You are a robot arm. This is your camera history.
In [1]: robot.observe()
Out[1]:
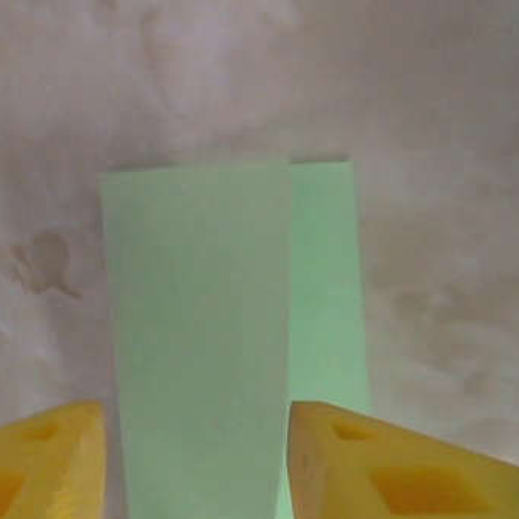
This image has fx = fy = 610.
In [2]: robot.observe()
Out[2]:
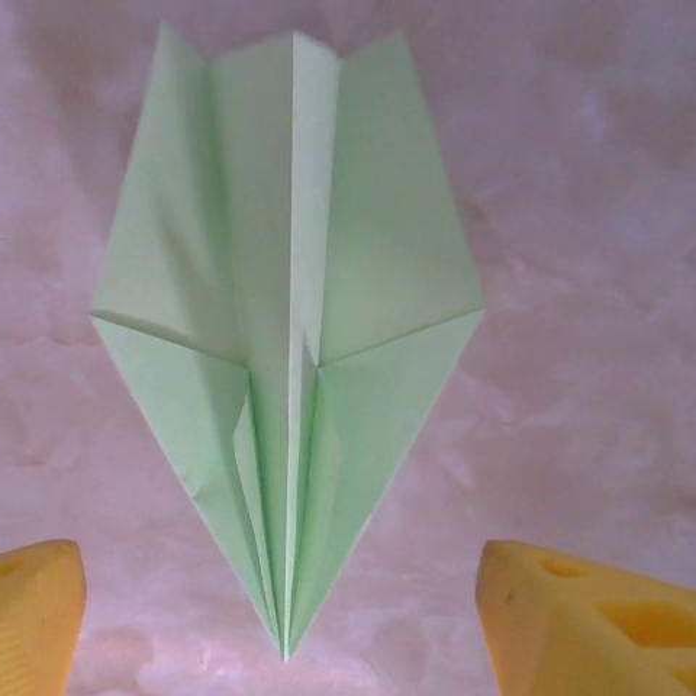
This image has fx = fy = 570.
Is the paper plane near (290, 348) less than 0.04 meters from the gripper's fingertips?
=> no
